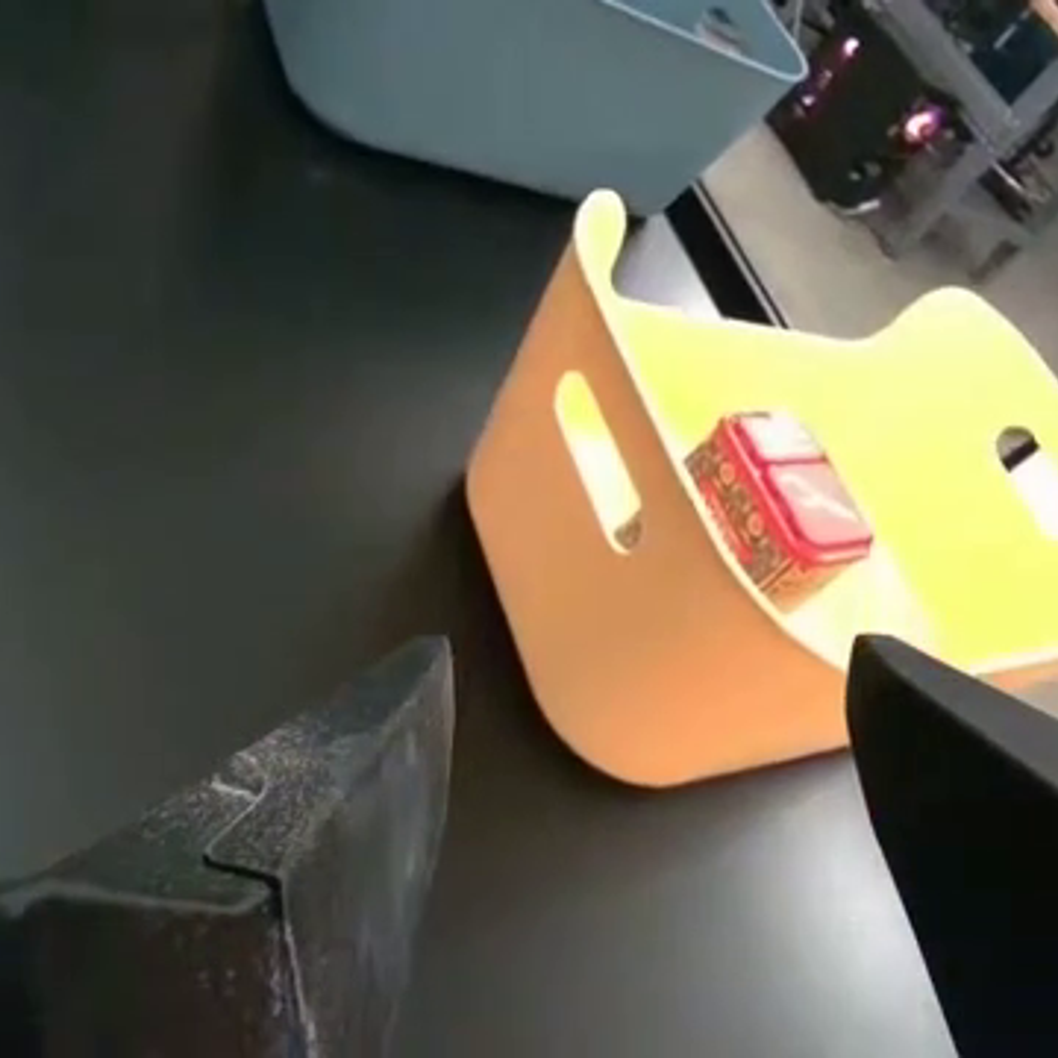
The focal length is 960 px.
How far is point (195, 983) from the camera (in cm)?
4.8
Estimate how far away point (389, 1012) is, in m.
0.08
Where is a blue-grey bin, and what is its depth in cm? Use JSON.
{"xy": [565, 98], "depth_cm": 46.1}
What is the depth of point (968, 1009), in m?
0.08
